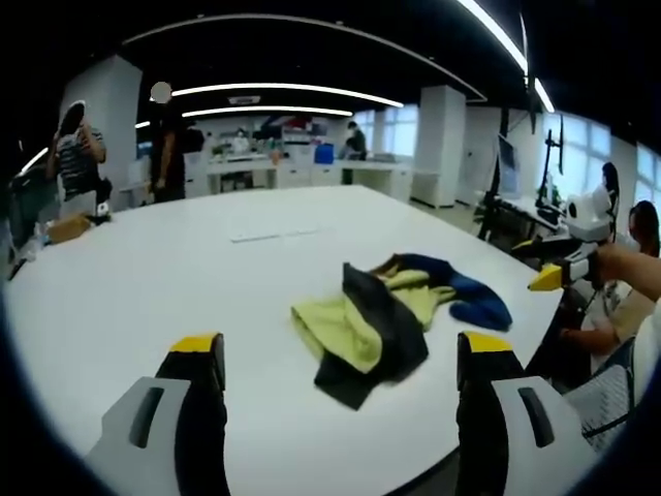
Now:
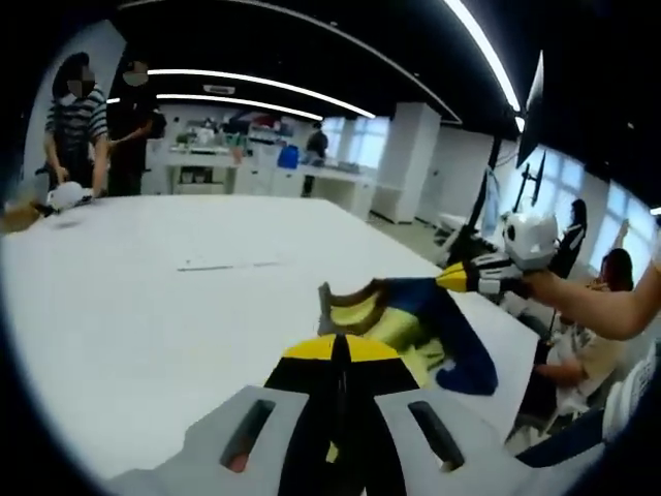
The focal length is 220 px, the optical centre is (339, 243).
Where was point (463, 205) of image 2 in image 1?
hidden
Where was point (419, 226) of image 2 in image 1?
[461, 208]
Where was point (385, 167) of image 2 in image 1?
[420, 154]
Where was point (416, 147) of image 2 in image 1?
[446, 129]
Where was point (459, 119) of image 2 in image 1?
[483, 96]
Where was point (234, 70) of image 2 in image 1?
[256, 80]
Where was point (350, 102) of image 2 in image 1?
[375, 94]
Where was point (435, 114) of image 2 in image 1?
[459, 94]
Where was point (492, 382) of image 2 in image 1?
[506, 320]
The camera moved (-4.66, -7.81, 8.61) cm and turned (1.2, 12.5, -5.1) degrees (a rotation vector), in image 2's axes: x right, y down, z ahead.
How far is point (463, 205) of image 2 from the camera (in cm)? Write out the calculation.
In image 1: hidden, so can't triangulate
Depth by eye: about 390.6 cm
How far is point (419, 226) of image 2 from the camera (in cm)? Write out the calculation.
In image 1: (461, 208)
Lens distortion: too large to triangulate
Depth by eye: about 442.6 cm
